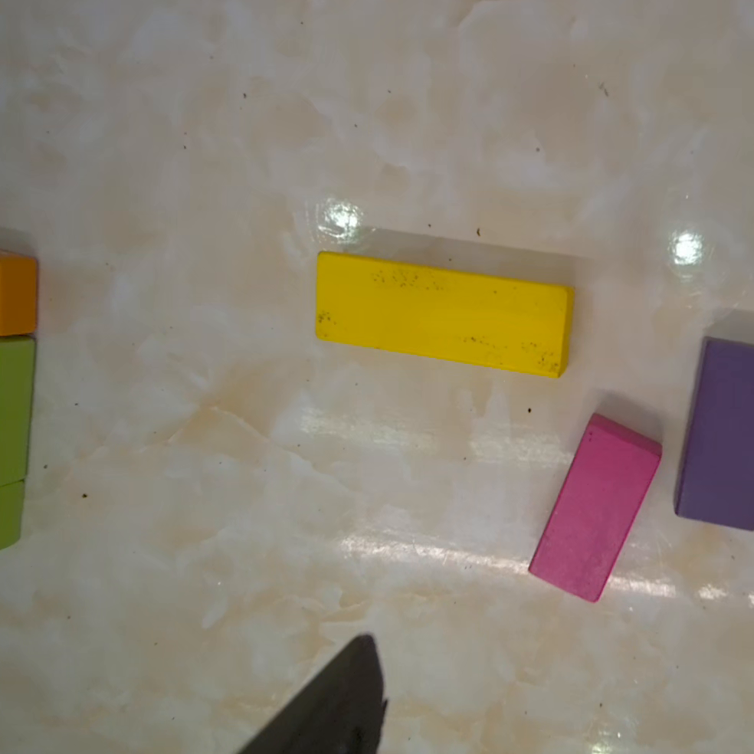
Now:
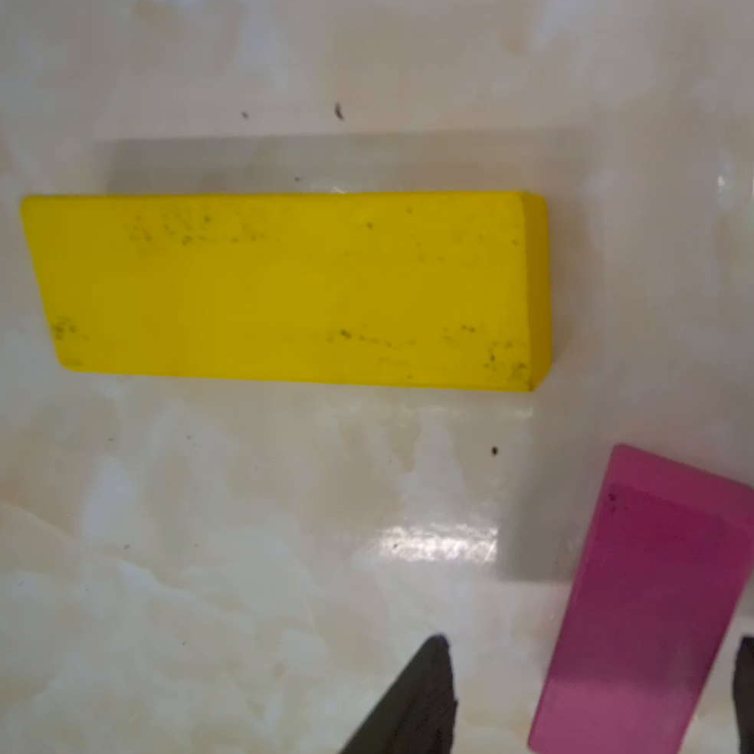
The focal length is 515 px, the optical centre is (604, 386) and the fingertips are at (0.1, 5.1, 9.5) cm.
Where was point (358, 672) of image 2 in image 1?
[427, 535]
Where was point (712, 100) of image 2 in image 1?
[657, 256]
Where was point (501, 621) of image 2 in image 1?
[518, 507]
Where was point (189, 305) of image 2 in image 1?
[396, 315]
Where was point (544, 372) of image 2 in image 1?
[563, 369]
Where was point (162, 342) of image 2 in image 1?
[376, 331]
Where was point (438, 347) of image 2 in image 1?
[517, 351]
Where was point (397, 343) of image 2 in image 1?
[498, 346]
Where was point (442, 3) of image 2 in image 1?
[538, 193]
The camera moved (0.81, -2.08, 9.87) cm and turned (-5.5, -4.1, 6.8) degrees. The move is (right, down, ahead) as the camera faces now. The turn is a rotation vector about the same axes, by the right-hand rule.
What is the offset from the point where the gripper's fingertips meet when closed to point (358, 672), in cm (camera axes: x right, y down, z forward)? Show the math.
In image 1: (427, 535)
Lens distortion: small
Without the rotation = (427, 535) rotated by (5.5, 4.1, -6.8) degrees = (486, 497)
Shift in y = 497 - 672 = -175 px
Pixels from centre = 497 - 386 = 111 px
Depth = (focal length × move down - pixels from centre × move ahead) / shift = (515 × (-2.08) - 111 × 9.87) / (-175) = (-1071.2 - 1095.57) / (-175) = -2166.77 / (-175) = 12.4 cm
Right of the camera ≈ -5.9 cm
Down from the camera ≈ 6.5 cm
Offset = (right, down, depth) - fingertips = (-5.9, 6.5, 12.4) - (0.1, 5.1, 9.5) = (-6.0, 1.4, 2.9) cm
If I closed now, would that point be between the fingertips? no
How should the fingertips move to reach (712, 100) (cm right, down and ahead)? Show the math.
In image 1: (657, 256)
Lens distortion: small
Without the rotation = (657, 256) rotated by (5.5, 4.1, -6.8) degrees = (677, 193)
Shift in y = 193 - 100 = 93 px
Pixels from centre = 193 - 386 = -193 px
Depth = (focal length × move down - pixels from centre × move ahead) / shift = (515 × (-2.08) - (-193) × 9.87) / 93 = (-1071.2 - (-1904.91)) / 93 = 833.71 / 93 = 9.0 cm
Right of the camera ≈ 1.9 cm
Down from the camera ≈ -4.6 cm
Offset = (right, down, depth) - fingertips = (1.9, -4.6, 9.0) - (0.1, 5.1, 9.5) = (1.8, -9.7, -0.5) cm
If I closed now, would that point be between the fingertips? no
